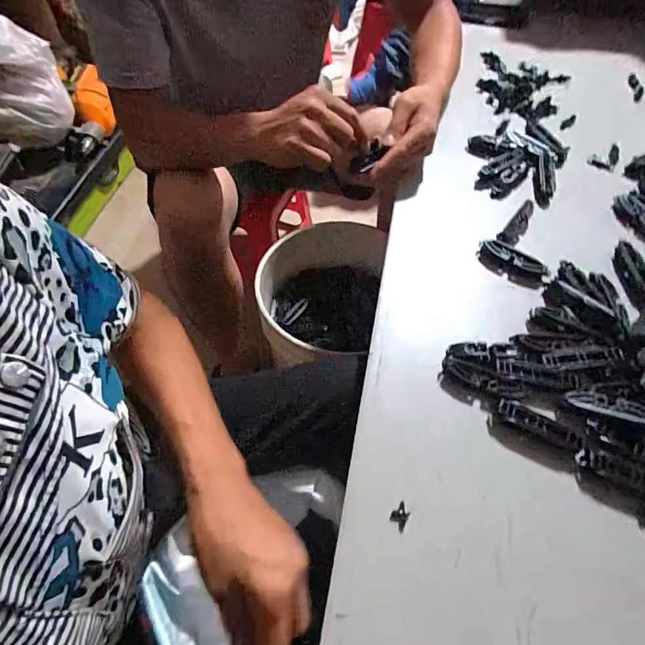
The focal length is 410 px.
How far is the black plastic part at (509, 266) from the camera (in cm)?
47.5
